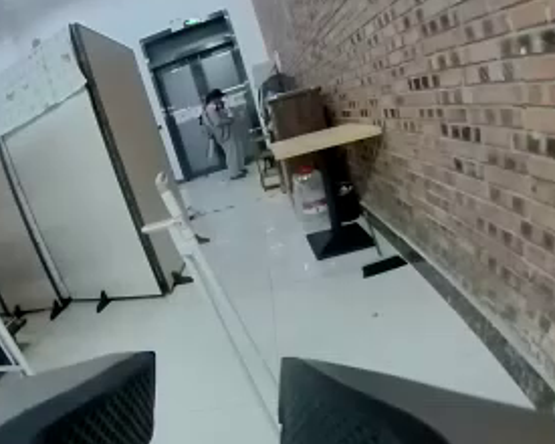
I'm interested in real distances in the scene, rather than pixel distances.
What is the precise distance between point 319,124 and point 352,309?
1.512 m

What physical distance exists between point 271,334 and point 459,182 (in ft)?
3.310

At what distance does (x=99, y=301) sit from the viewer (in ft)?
6.251

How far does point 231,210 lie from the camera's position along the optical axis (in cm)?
347.4

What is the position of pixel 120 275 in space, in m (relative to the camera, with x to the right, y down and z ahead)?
(-1.054, 0.375, 1.871)

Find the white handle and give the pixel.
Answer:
(208, 283)

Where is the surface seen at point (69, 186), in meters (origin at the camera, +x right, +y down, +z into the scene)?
(-1.311, -0.222, 1.646)

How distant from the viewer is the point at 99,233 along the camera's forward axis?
1756 mm

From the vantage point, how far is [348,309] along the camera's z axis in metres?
1.448

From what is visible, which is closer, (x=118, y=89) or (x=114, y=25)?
(x=118, y=89)

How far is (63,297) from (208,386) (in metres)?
1.624

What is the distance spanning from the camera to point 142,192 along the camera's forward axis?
1816mm

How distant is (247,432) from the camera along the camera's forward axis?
0.917m

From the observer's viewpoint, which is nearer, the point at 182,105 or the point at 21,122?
the point at 21,122

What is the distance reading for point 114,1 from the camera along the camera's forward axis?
4681 millimetres

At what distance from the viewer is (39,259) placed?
71.94 inches

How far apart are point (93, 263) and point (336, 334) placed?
162.5cm
